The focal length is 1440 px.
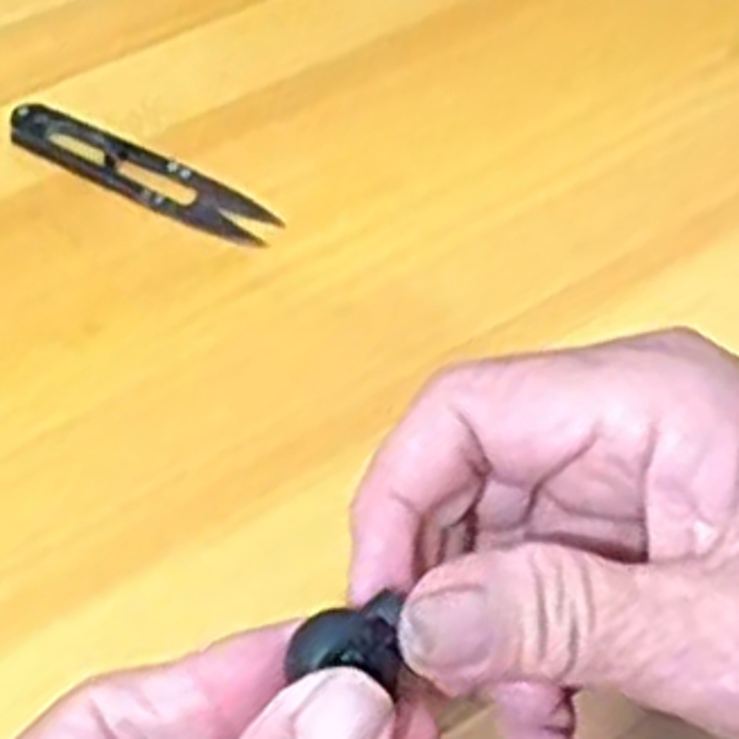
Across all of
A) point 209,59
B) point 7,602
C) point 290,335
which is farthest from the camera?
point 209,59

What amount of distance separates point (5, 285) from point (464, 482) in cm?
24.1

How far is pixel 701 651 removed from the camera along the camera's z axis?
212 millimetres

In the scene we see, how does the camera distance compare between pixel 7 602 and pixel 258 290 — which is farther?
pixel 258 290

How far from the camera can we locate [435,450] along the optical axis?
9.18 inches

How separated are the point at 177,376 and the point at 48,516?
62 mm

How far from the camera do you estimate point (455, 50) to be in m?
0.51

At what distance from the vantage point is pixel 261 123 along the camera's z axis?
48.4 cm

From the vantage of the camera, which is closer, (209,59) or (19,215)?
(19,215)

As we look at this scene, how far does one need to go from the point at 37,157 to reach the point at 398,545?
0.937ft

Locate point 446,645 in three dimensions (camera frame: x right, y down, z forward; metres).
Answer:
(0.011, 0.041, 0.217)

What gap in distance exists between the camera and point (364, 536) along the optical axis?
233 millimetres

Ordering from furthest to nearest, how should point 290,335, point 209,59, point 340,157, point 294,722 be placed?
point 209,59
point 340,157
point 290,335
point 294,722

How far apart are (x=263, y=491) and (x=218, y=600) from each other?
1.53 inches

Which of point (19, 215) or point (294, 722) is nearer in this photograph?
point (294, 722)

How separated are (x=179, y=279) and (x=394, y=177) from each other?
0.272 feet

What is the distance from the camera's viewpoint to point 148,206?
1.520 ft

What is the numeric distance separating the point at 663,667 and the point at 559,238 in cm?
27.1

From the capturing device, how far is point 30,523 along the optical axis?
376 mm

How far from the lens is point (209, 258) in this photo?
0.45 metres

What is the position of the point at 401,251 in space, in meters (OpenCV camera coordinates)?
(0.010, -0.037, 0.459)

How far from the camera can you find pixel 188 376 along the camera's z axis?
42.0 cm

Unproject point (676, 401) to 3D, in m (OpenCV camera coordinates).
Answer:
(0.046, 0.005, 0.223)
